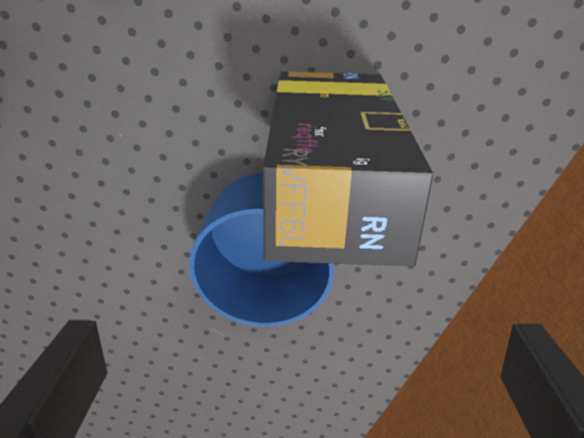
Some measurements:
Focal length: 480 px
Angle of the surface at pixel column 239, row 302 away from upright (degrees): 2
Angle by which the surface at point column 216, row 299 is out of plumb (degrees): 2
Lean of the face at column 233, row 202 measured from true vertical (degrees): 2
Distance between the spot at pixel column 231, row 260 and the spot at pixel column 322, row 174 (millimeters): 214
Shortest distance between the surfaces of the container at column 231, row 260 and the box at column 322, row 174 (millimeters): 27
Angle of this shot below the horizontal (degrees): 59
